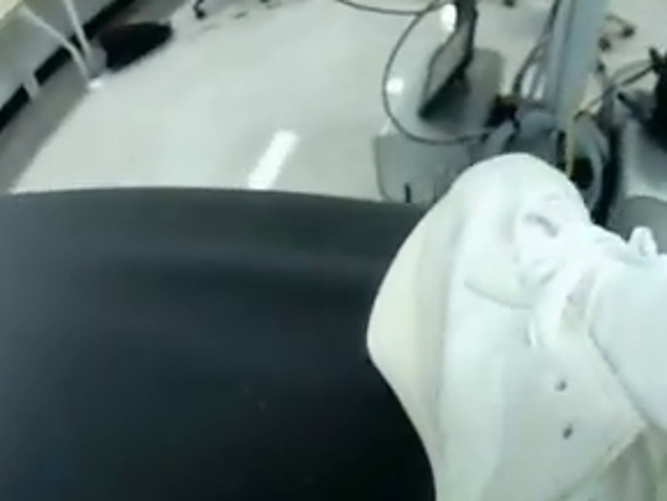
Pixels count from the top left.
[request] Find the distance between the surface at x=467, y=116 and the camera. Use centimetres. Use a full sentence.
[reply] From the viewpoint of this photo, the surface at x=467, y=116 is 102.7 centimetres away.
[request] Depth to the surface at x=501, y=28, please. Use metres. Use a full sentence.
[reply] The surface at x=501, y=28 is at a depth of 1.944 metres.
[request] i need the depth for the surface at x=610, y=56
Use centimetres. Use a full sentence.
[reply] From the viewpoint of this photo, the surface at x=610, y=56 is 171.6 centimetres away.
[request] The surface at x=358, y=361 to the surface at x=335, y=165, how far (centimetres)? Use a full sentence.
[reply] The estimated distance from the surface at x=335, y=165 to the surface at x=358, y=361 is 131.1 centimetres.
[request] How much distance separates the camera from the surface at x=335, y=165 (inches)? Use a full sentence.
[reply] The depth of the surface at x=335, y=165 is 60.5 inches.
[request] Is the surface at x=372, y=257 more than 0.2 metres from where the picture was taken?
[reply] yes
